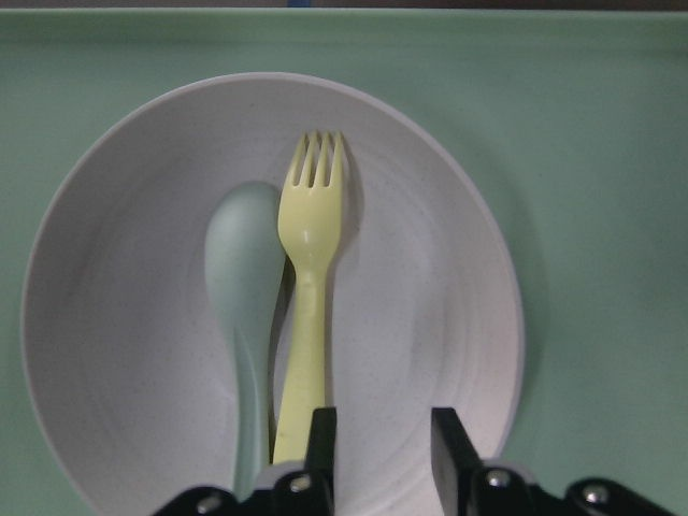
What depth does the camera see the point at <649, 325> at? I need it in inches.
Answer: 7.5
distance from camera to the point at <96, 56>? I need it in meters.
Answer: 0.225
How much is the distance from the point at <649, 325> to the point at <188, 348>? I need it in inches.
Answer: 7.3
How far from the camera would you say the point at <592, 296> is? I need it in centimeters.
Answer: 19.4
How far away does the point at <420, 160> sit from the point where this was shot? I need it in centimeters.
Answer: 18.5
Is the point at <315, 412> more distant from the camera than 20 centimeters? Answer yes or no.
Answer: No.
